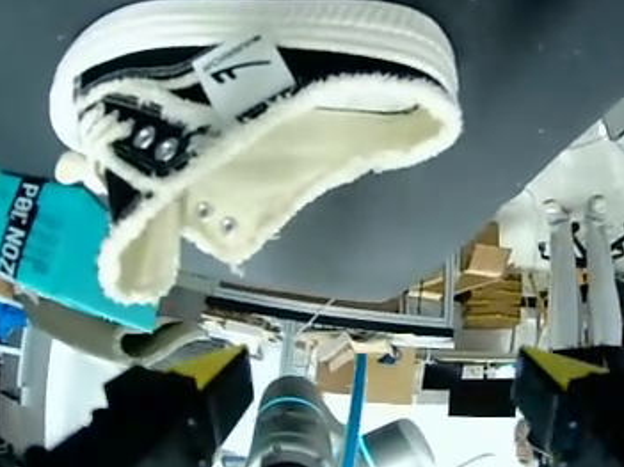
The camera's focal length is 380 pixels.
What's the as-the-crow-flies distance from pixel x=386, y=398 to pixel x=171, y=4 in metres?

1.86

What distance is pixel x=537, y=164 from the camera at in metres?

0.24

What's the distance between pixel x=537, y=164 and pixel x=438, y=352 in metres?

2.62

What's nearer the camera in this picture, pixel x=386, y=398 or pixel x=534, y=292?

pixel x=386, y=398

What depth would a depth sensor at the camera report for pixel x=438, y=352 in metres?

2.56

